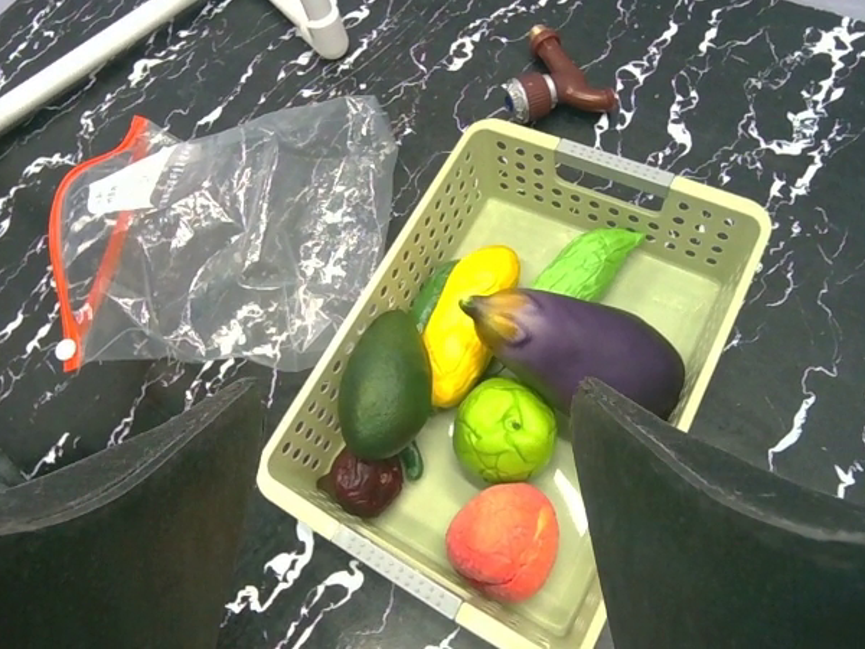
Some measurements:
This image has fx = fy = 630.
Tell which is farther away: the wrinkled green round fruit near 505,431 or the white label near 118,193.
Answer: white label
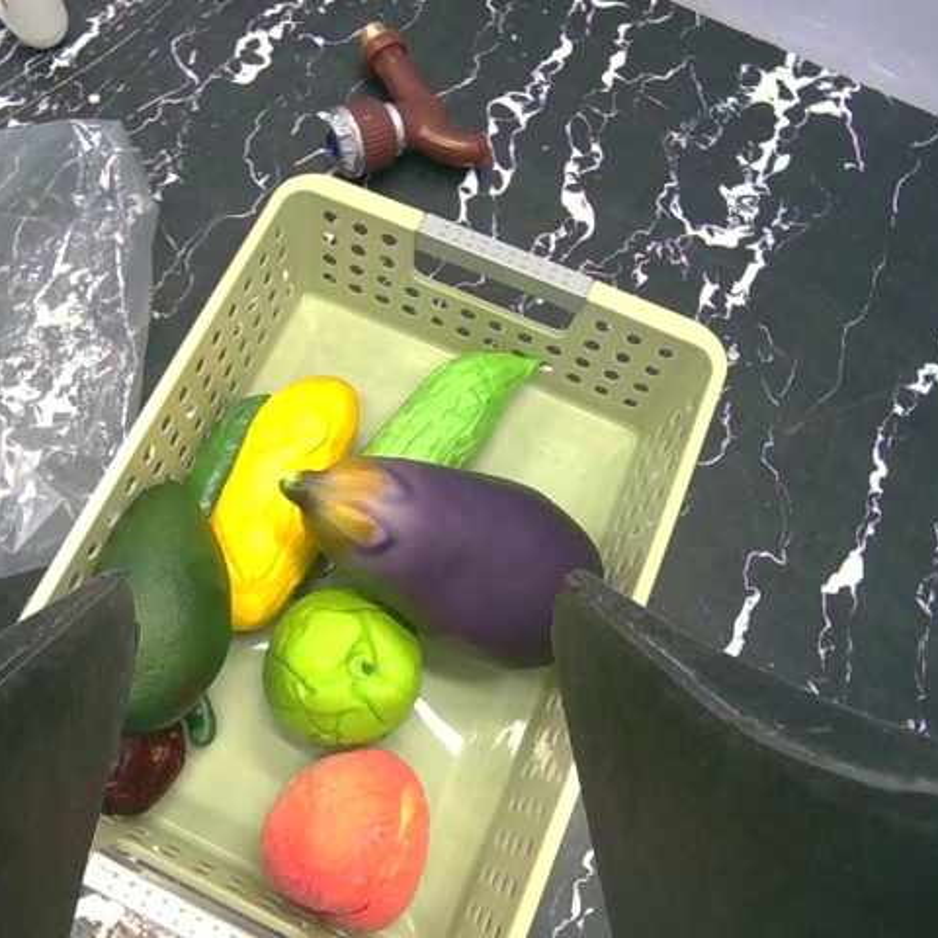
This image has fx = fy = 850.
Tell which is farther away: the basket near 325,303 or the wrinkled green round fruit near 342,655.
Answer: basket
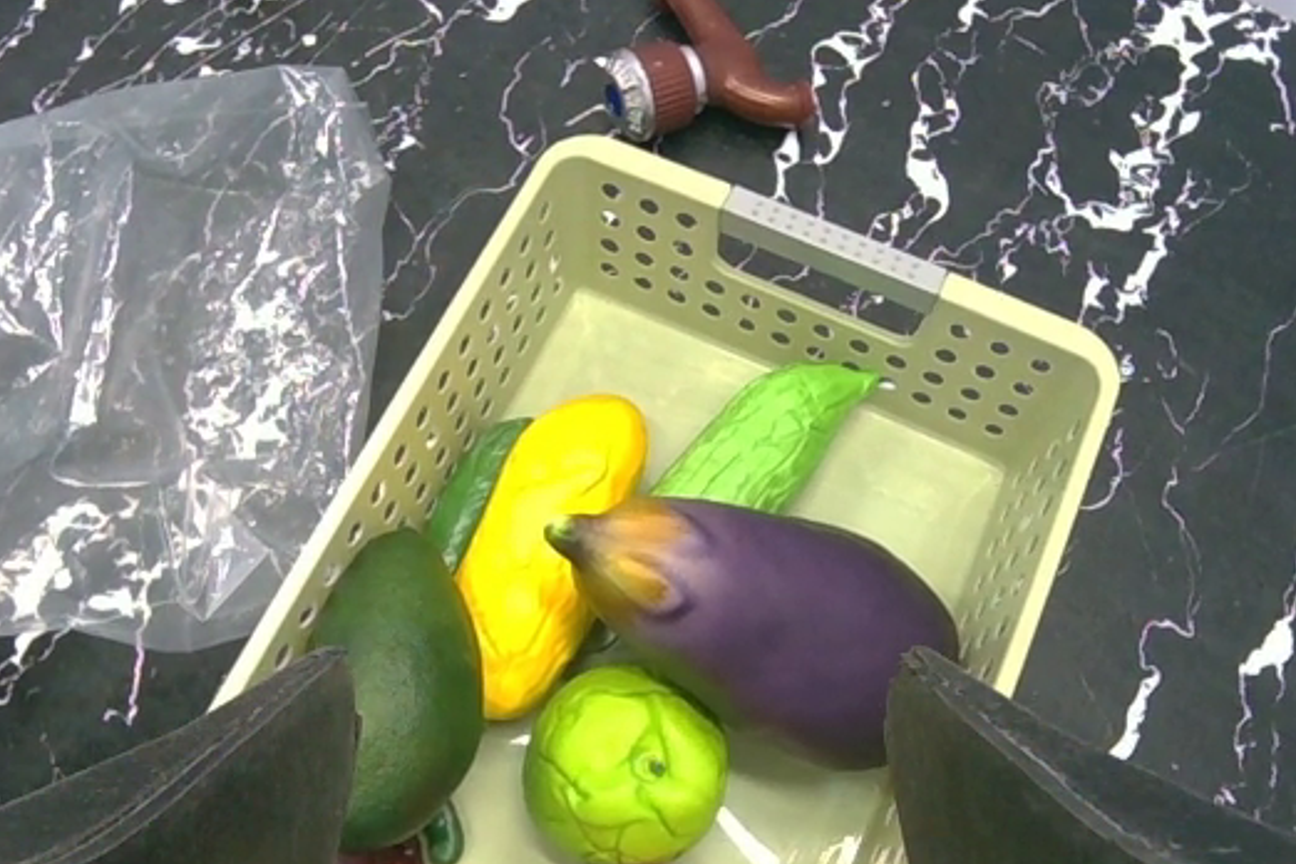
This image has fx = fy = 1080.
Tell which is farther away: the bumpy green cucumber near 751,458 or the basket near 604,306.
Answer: basket
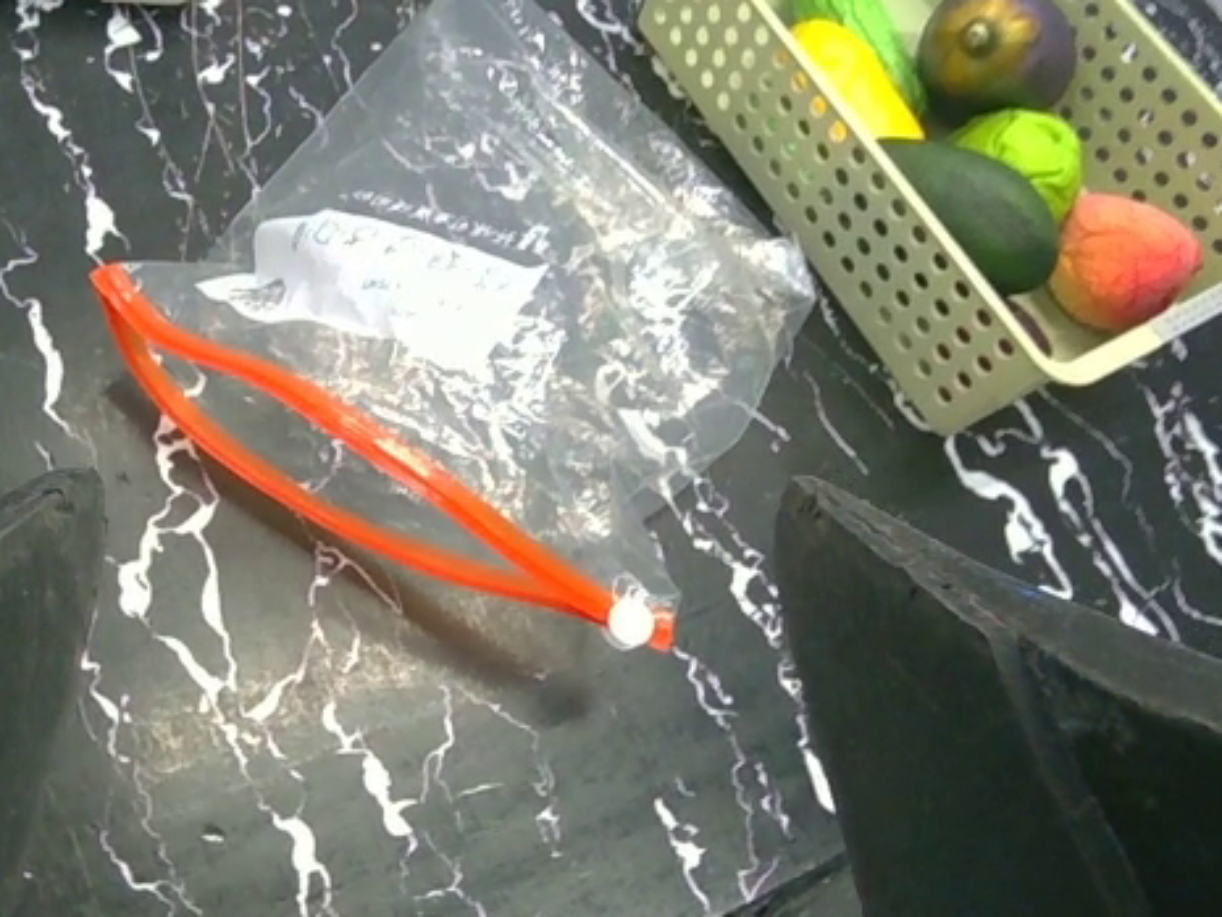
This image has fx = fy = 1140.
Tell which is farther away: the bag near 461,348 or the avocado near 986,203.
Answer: avocado
